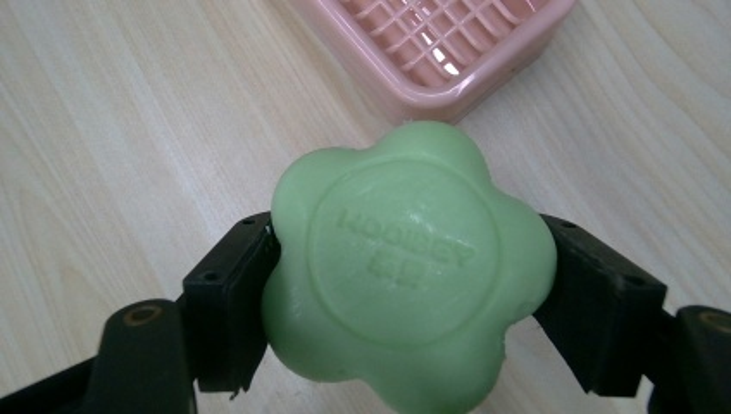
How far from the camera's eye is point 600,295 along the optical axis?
0.222 ft

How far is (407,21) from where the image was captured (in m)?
0.156

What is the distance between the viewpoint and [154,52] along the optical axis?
0.179 m

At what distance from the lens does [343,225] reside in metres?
0.065

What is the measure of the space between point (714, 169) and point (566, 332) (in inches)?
5.26

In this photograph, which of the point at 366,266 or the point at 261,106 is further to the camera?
the point at 261,106

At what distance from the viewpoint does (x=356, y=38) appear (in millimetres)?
138

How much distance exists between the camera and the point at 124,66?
180mm

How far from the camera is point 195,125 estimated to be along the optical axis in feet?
0.574

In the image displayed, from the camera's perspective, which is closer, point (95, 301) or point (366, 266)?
point (366, 266)

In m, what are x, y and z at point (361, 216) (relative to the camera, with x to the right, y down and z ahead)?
(-0.001, 0.002, 0.064)

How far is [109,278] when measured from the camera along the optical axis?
0.571 ft

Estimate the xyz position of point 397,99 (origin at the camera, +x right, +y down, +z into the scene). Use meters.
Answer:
(0.012, -0.040, 0.139)

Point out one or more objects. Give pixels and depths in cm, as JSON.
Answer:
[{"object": "dish", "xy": [440, 43], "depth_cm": 15.2}, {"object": "green flower-shaped soap bar", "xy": [411, 266], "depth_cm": 6.3}]

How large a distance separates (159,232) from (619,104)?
21.2cm

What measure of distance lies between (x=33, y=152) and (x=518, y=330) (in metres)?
0.240

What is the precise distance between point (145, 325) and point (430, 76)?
0.131 meters

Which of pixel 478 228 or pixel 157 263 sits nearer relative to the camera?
pixel 478 228
